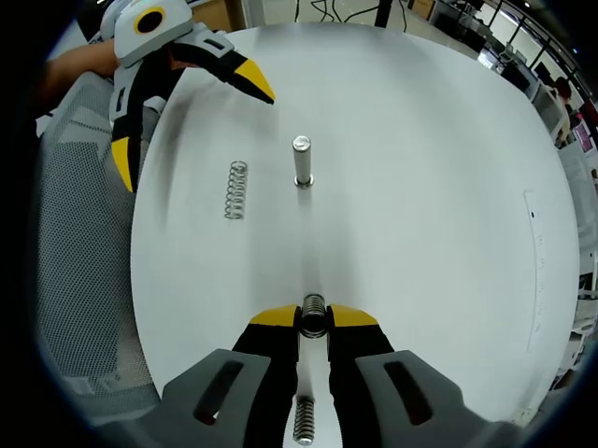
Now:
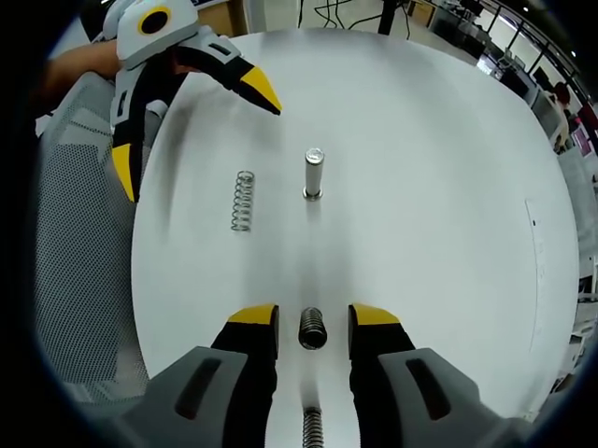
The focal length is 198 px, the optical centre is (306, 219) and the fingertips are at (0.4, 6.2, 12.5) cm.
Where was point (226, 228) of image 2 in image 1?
[220, 216]
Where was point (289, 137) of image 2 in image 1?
[283, 126]
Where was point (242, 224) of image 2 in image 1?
[235, 212]
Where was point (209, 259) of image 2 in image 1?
[205, 248]
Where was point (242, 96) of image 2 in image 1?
[237, 88]
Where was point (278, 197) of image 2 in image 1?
[271, 185]
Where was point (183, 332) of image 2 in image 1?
[182, 323]
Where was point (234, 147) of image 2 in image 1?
[229, 138]
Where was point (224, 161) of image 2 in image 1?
[220, 152]
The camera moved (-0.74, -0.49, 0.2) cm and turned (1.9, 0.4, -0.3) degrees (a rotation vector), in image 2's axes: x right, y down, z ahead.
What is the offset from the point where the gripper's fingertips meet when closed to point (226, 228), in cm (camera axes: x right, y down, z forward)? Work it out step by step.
Same point in image 1: (220, 216)
Lens distortion: small
Without the rotation = (220, 216) rotated by (-1.9, -0.4, 0.3) degrees = (218, 222)
Shift in x = 218 - 226 = -8 px, too small to triangulate
Depth by eye: about 16.3 cm
Right of the camera: about -7.0 cm
Down from the camera: about 0.7 cm
Offset = (right, down, depth) - fingertips = (-7.0, 0.7, 16.3) - (0.4, 6.2, 12.5) = (-7.4, -5.5, 3.8) cm
Between the fingers? no
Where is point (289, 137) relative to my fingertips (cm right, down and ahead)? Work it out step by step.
Same point in image 1: (283, 126)
Lens distortion: small
Without the rotation = (283, 126) rotated by (-1.9, -0.4, 0.3) degrees = (282, 134)
Shift in x = 282 - 289 = -7 px, too small to triangulate
Depth by eye: about 18.9 cm
Right of the camera: about -1.8 cm
Down from the camera: about -8.3 cm
Offset = (right, down, depth) - fingertips = (-1.8, -8.3, 18.9) - (0.4, 6.2, 12.5) = (-2.2, -14.5, 6.4) cm
Between the fingers? no
